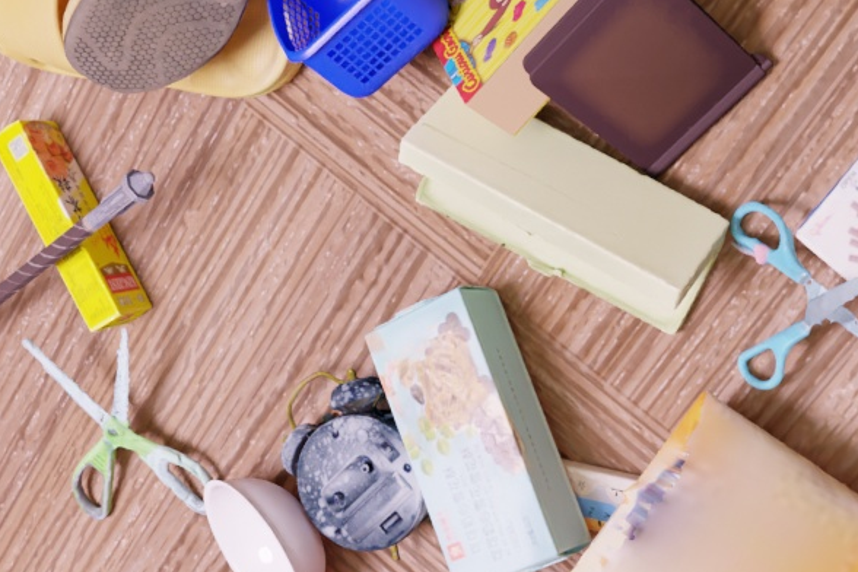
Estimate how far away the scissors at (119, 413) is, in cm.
92.2
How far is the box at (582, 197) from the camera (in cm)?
77.9
